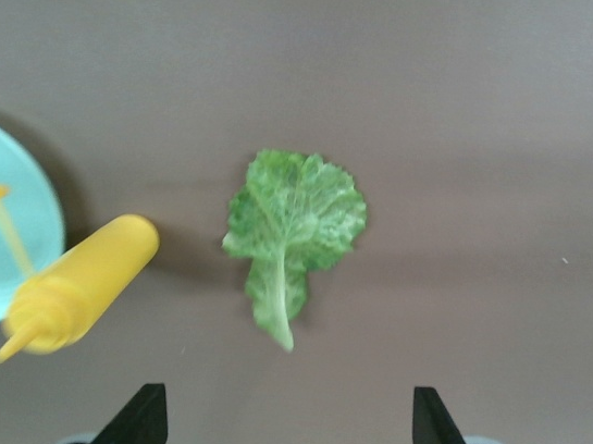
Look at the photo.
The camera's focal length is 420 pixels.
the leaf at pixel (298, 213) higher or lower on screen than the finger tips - higher
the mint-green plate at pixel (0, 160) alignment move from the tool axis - left 10.2 inches, then up 4.2 inches
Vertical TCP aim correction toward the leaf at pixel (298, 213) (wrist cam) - up
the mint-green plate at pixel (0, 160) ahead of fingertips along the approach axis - 8.1 inches
